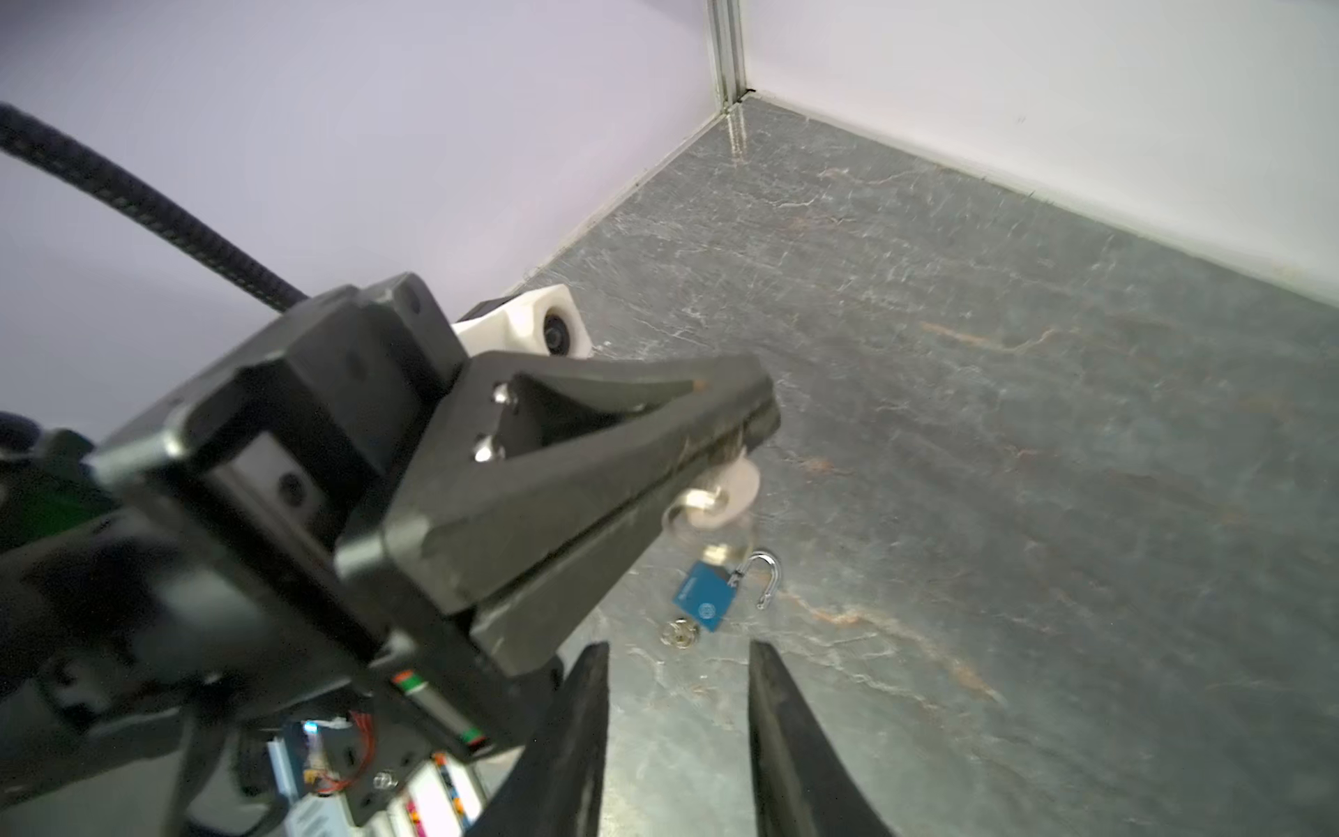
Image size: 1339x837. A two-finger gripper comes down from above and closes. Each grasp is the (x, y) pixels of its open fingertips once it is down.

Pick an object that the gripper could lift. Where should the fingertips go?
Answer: [[676, 573], [739, 620]]

